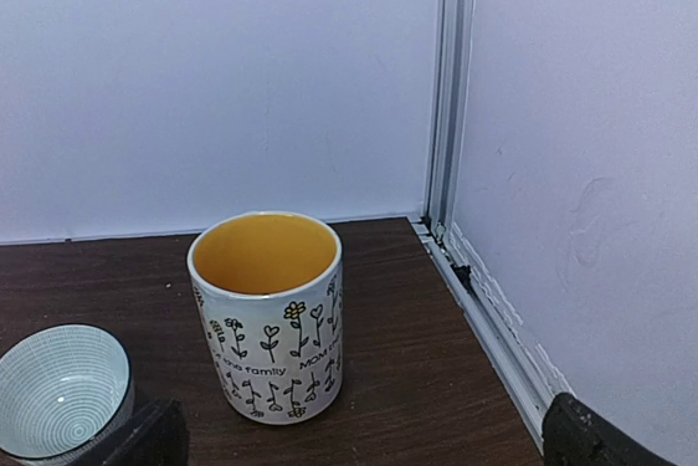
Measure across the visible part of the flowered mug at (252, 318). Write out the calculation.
Physical size: about 7.9 cm
Edges: (201, 320), (341, 316)
Size in pixels = sqrt((341 - 201)^2 + (320 - 316)^2) = 140 px
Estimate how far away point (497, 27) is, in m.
0.375
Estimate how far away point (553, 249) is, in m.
0.328
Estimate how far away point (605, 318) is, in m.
0.263
